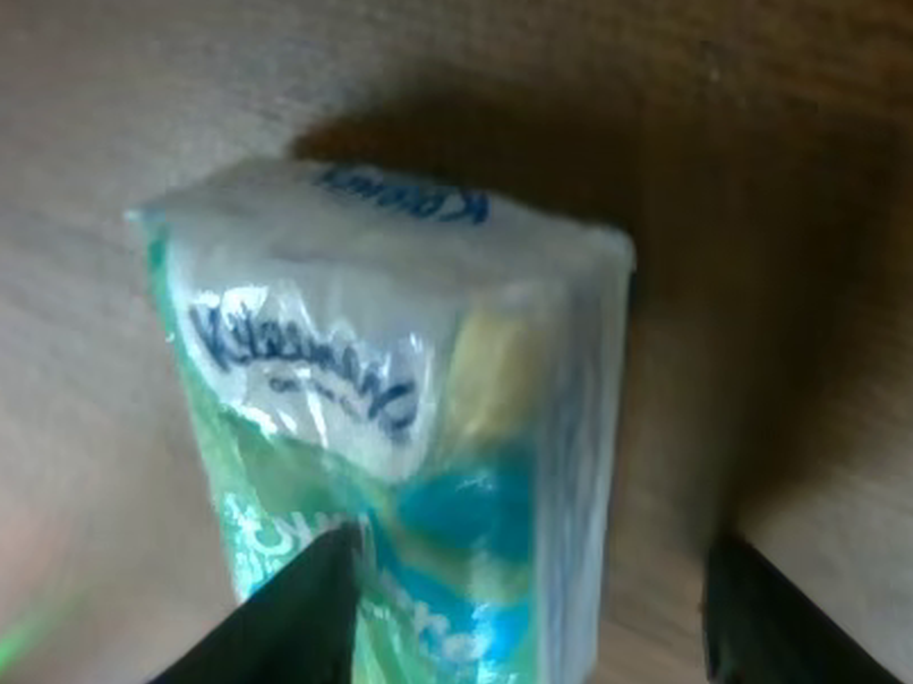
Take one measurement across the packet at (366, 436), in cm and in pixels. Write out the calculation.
True size ≈ 5.1 cm
Opposite edges: (194, 420), (611, 461)
Apparent size = sqrt((611 - 194)^2 + (461 - 420)^2) = 419 px
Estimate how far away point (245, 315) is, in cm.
7.5
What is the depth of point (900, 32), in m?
0.063
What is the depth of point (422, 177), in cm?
8.9
